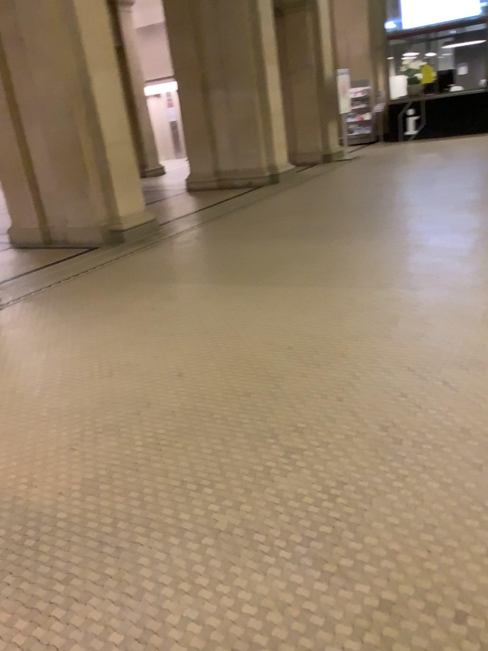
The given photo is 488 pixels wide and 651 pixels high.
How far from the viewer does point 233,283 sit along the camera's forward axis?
480 centimetres

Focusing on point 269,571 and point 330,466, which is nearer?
point 269,571

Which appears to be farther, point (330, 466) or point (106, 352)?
point (106, 352)

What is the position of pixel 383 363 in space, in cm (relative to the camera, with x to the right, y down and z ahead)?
(74, 20, 309)

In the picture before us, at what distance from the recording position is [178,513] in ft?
7.09

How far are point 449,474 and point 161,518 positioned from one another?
1072 millimetres

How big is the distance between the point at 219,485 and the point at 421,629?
3.09ft

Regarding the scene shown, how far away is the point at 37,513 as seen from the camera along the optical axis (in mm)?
2278

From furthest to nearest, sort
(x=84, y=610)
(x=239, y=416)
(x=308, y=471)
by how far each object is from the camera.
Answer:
1. (x=239, y=416)
2. (x=308, y=471)
3. (x=84, y=610)

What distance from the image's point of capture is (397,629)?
1.57 meters

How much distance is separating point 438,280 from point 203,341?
1782 mm

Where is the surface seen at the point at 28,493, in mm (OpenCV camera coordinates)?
(-886, 694, 2409)

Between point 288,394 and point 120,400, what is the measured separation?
910 millimetres

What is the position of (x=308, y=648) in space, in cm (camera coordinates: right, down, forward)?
(17, 86, 156)

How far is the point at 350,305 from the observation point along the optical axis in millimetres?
3979

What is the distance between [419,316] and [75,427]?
2131 millimetres

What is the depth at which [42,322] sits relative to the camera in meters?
4.58

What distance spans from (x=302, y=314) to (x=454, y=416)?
1.60m

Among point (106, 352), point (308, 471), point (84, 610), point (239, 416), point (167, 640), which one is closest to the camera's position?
point (167, 640)

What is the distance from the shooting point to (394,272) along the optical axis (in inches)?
178

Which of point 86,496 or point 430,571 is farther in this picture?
point 86,496

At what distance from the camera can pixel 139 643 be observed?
1.64m

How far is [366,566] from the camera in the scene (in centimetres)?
179
